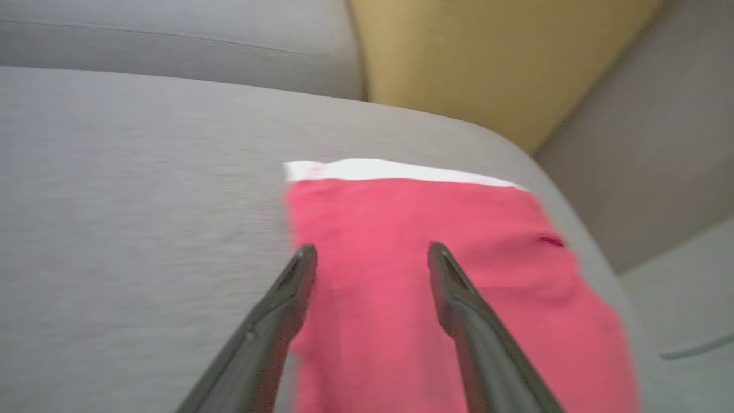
Which one is deeper in the image, the spot at pixel (509,314) or the spot at pixel (54,248)? Answer in a sentence. Answer: Between the spot at pixel (54,248) and the spot at pixel (509,314), the greater distance from the camera belongs to the spot at pixel (509,314).
Which one is deeper in the image, the spot at pixel (640,140) or the spot at pixel (542,317)? Answer in a sentence. Answer: Between the spot at pixel (542,317) and the spot at pixel (640,140), the greater distance from the camera belongs to the spot at pixel (640,140).
Which one is deeper in the image, the spot at pixel (250,176) or the spot at pixel (361,287)? Answer in a sentence. Answer: Between the spot at pixel (361,287) and the spot at pixel (250,176), the greater distance from the camera belongs to the spot at pixel (250,176).
Work out how far the spot at pixel (338,110) is from the camera's viewpoint. Give it in mm. Answer in a sentence. Answer: From the look of it, the spot at pixel (338,110) is 268 millimetres from the camera.
dist the spot at pixel (54,248) to the spot at pixel (361,287) (mm)? Answer in a sentence. Answer: Going straight from the spot at pixel (54,248) to the spot at pixel (361,287) covers 148 millimetres.
What distance is there between the spot at pixel (509,314) and the spot at pixel (640,140) (mm)? Answer in a sentence. Answer: The segment joining the spot at pixel (509,314) and the spot at pixel (640,140) has a length of 408 millimetres.
